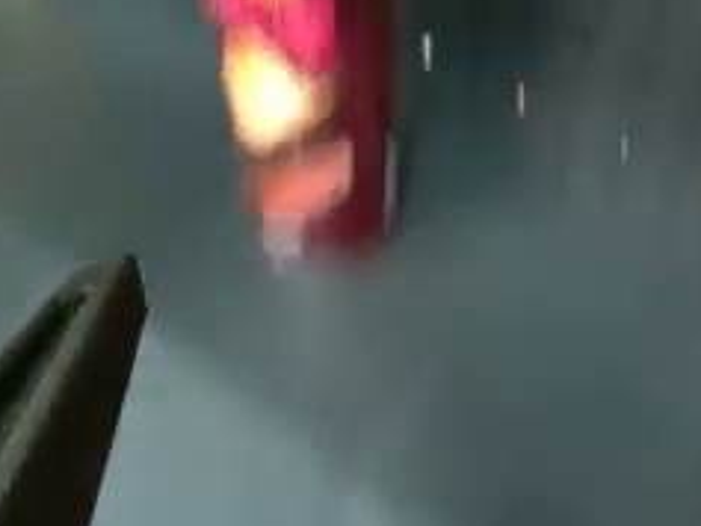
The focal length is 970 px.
Is the spot at pixel (184,158) farther from the camera than the spot at pixel (587,326)? Yep
Is the spot at pixel (273,54) farther from the camera than the spot at pixel (424,22)? Nope
Measure how far the spot at pixel (184,158) and the spot at pixel (273,54) are from each other. No need to be exact. 12 cm
Report the point-to-point distance between the spot at pixel (113,75) and the spot at pixel (587,326). No need to be exact. 26 cm
I'd like the distance from the camera to the spot at pixel (113,75). No need to be exact. 50 cm
depth from camera for the spot at pixel (409,10)
No need to be exact. 44 cm
